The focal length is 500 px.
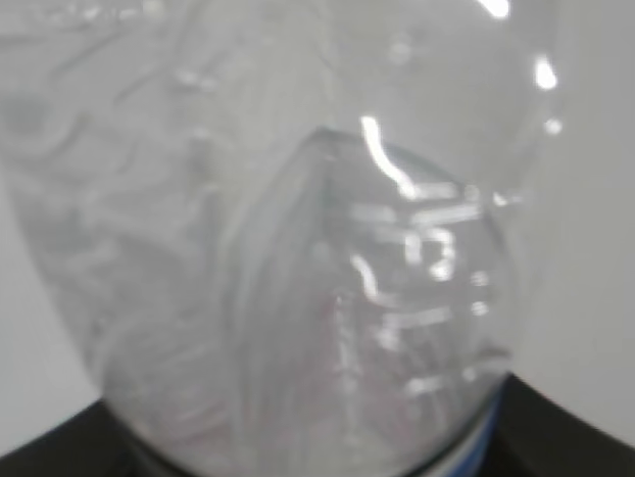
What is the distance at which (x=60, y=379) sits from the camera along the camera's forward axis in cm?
21.2

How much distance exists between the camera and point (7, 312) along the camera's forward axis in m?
0.21

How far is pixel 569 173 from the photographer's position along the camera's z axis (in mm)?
261

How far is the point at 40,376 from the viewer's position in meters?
0.21
